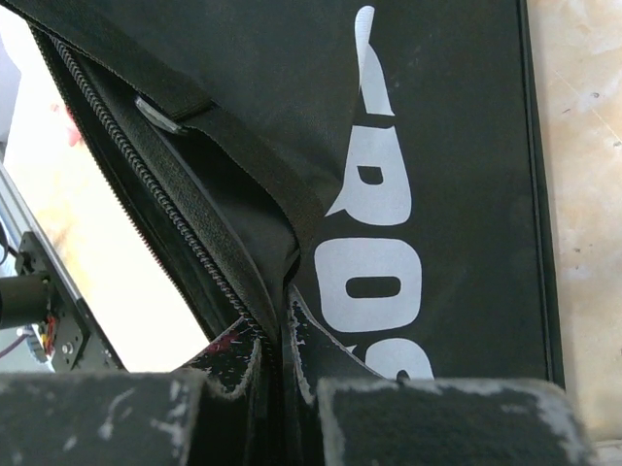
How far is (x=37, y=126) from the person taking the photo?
1.755 ft

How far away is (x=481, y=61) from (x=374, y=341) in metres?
0.153

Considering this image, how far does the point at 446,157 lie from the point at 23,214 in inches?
23.32

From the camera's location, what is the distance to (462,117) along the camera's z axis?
222 millimetres

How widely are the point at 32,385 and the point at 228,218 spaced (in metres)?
0.078

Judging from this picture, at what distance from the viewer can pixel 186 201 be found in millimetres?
101

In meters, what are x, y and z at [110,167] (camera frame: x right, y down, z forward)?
(-0.054, -0.018, 0.109)

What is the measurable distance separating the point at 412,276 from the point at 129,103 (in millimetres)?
158

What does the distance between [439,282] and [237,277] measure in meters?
0.145

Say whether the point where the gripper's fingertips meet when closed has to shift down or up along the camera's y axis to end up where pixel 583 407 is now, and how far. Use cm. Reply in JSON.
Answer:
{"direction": "down", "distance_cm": 6.1}

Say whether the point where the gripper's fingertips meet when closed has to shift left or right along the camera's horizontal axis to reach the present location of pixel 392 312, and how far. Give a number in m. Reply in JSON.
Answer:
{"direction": "right", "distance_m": 0.051}

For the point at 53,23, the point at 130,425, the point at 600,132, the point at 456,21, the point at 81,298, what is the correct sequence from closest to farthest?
1. the point at 130,425
2. the point at 53,23
3. the point at 600,132
4. the point at 456,21
5. the point at 81,298

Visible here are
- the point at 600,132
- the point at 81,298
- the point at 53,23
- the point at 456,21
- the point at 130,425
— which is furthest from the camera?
the point at 81,298

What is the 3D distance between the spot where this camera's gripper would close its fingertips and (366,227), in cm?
7.7

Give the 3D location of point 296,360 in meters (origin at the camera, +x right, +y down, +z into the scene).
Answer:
(-0.003, 0.025, 0.083)

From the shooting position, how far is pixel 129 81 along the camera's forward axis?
0.101 m

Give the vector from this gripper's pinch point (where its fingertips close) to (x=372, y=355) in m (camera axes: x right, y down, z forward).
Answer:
(0.040, 0.037, 0.053)

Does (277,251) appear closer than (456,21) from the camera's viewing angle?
Yes

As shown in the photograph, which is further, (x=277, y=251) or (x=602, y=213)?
(x=602, y=213)

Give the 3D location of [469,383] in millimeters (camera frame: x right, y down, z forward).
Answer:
(13, 12, 34)

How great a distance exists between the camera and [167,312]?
1.274 feet

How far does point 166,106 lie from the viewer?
10.2 centimetres

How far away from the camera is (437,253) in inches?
8.65

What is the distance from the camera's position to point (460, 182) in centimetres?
22.2

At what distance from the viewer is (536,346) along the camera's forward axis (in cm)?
21.5

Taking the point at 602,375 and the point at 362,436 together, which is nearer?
the point at 362,436

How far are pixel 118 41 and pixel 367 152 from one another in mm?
138
